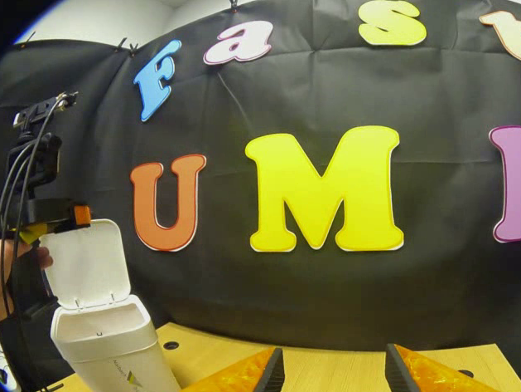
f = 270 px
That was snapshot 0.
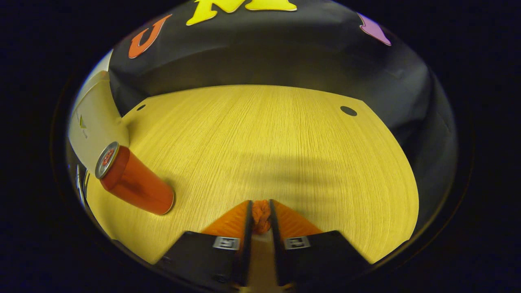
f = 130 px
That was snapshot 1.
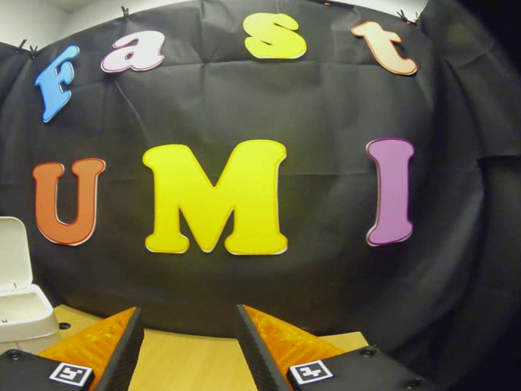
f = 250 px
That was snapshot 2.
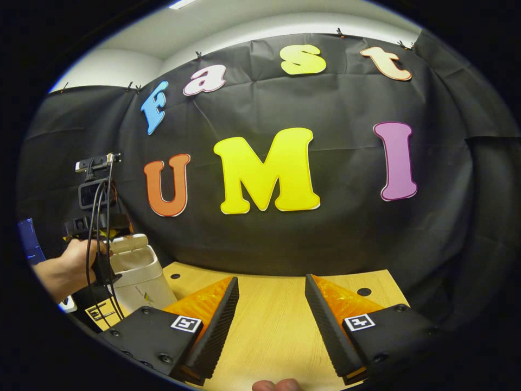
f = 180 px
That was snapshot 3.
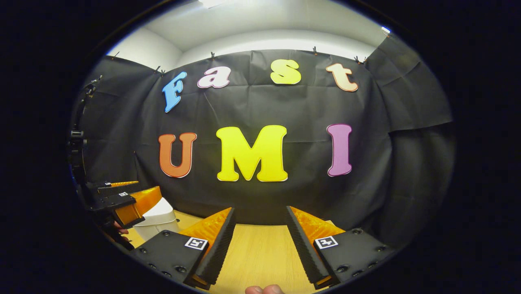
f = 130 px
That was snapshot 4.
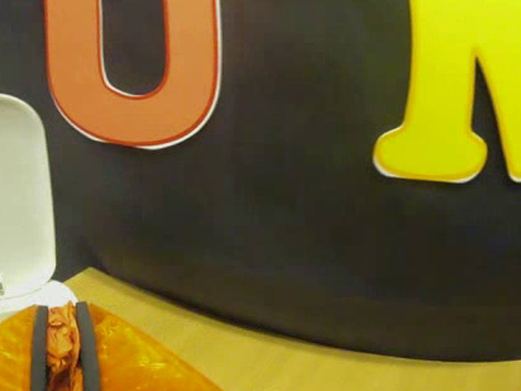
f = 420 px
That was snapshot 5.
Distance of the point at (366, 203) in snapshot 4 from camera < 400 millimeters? No
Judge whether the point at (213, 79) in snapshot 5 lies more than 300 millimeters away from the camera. Yes
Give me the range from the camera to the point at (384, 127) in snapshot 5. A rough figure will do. 406 millimeters
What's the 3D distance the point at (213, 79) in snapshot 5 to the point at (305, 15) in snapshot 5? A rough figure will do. 133 millimeters
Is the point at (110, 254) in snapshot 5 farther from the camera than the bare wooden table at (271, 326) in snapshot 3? Yes
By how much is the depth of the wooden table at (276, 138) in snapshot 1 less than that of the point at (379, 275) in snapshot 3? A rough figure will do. 310 millimeters
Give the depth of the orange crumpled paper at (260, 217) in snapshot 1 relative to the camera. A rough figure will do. 114 millimeters
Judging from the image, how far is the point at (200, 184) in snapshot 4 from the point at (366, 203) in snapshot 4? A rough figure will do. 1064 millimeters
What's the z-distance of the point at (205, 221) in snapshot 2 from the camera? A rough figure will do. 584 millimeters
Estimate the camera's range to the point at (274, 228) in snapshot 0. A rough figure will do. 639 millimeters
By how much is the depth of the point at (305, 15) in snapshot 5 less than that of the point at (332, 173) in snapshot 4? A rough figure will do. 236 millimeters
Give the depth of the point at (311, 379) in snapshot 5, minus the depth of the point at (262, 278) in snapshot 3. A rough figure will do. -149 millimeters
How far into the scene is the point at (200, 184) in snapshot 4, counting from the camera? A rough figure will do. 669 millimeters
